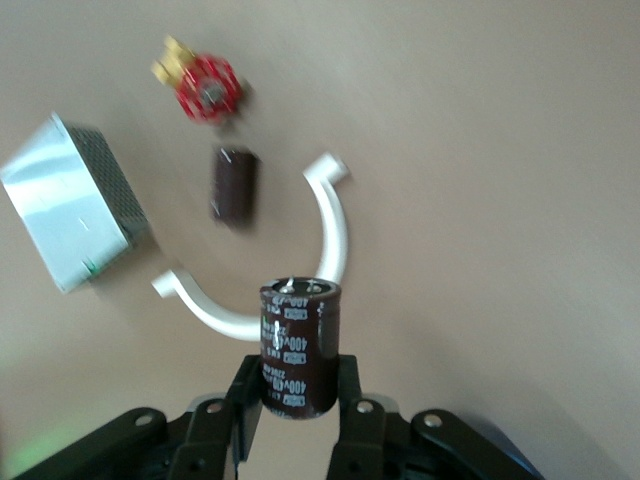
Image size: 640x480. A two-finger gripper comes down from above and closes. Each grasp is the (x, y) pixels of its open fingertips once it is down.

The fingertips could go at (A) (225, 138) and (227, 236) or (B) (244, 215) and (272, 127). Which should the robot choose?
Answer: A

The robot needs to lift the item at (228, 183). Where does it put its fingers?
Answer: [[226, 228], [253, 143]]

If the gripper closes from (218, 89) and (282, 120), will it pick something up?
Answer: No

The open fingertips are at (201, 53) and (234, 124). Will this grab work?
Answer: Yes

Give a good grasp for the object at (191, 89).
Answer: [[193, 144], [237, 39]]

